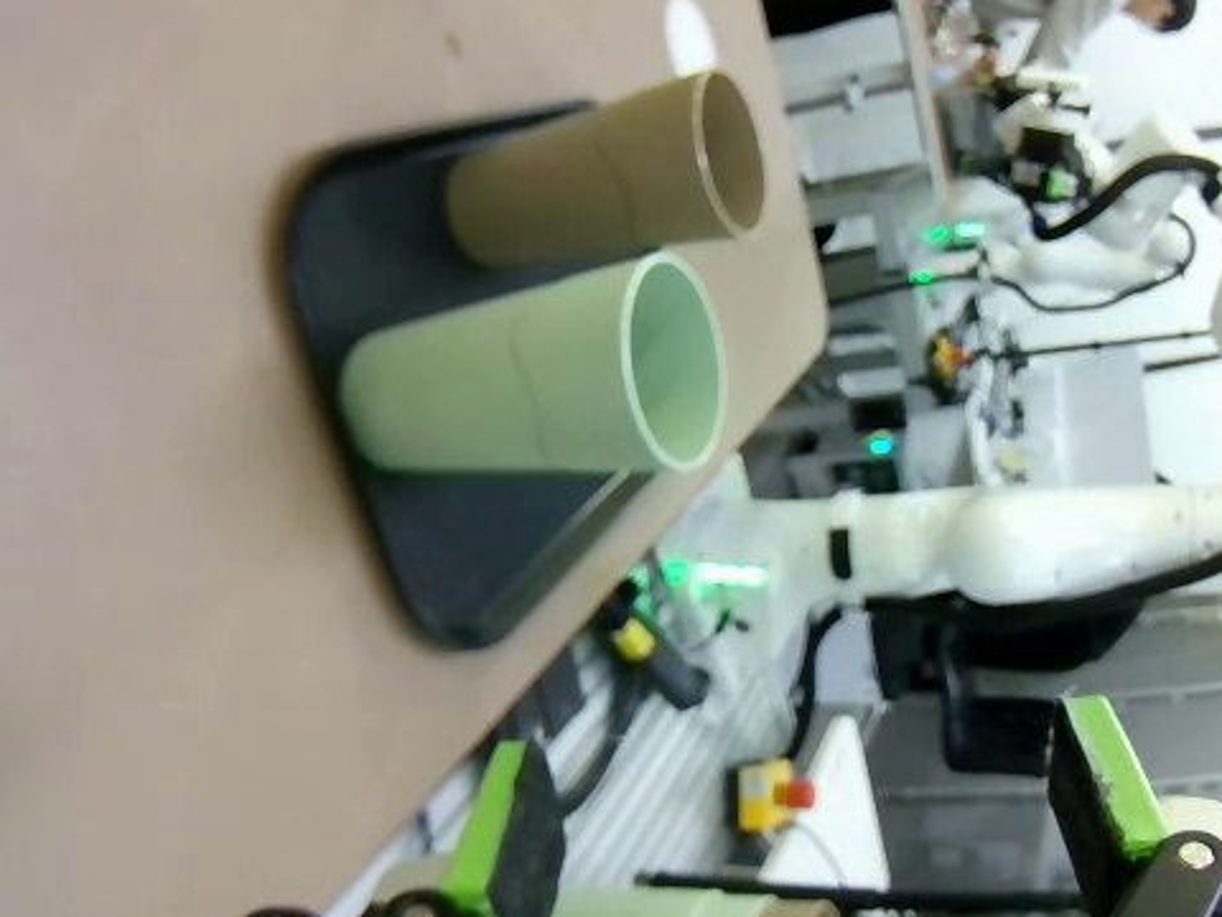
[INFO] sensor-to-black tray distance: 48.2 centimetres
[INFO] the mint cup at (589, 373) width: 7.2 centimetres
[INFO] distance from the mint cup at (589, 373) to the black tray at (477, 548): 19.5 centimetres
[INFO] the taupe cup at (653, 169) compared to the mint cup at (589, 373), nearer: the mint cup
